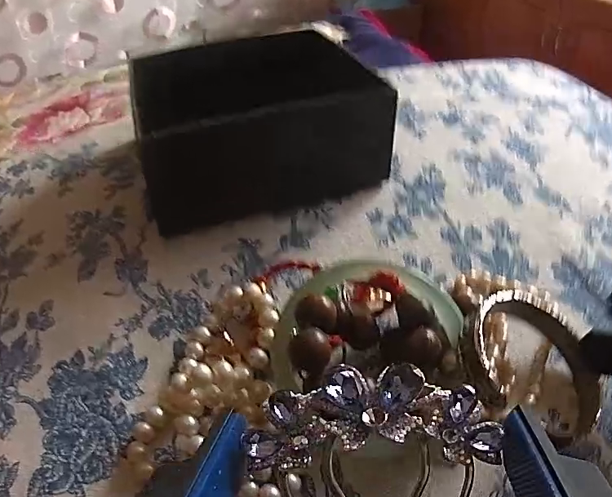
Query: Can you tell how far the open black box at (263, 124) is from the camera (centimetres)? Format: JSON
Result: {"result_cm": 22.5}
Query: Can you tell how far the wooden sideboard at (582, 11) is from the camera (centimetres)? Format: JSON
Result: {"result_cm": 117.9}
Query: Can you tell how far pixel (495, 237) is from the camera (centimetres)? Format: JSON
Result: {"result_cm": 24.0}
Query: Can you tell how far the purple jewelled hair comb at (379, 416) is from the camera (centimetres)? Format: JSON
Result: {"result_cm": 11.2}
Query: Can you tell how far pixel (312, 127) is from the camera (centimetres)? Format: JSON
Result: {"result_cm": 23.5}
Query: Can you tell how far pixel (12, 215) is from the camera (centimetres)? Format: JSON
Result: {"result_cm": 27.4}
